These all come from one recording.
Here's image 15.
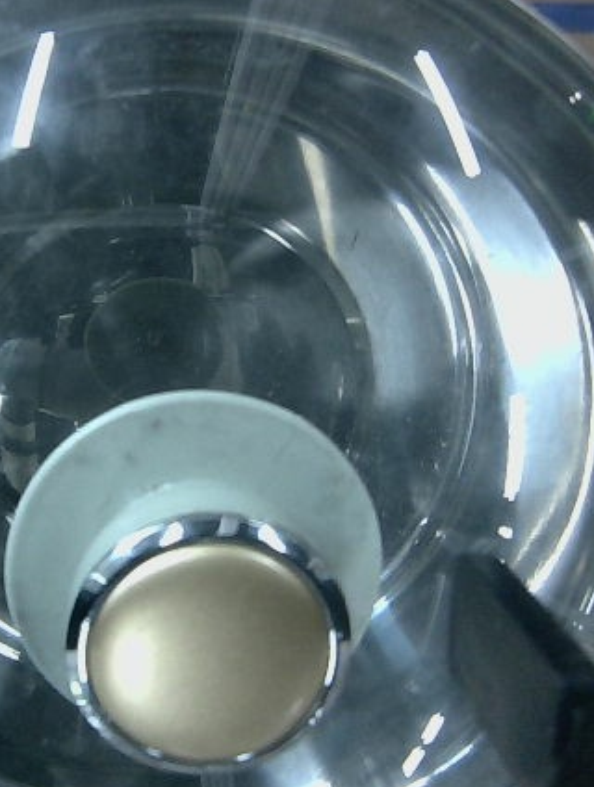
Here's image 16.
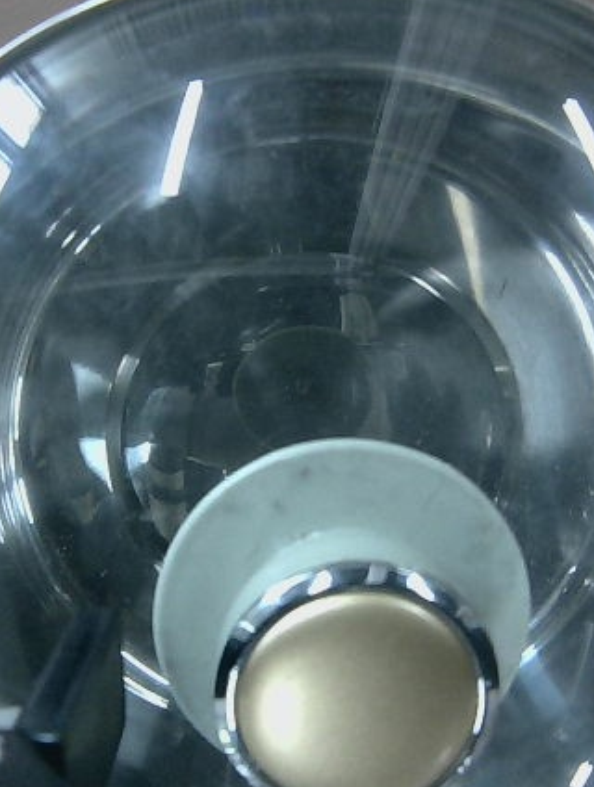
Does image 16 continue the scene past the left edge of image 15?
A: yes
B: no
A
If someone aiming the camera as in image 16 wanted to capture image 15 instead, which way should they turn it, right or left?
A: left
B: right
B
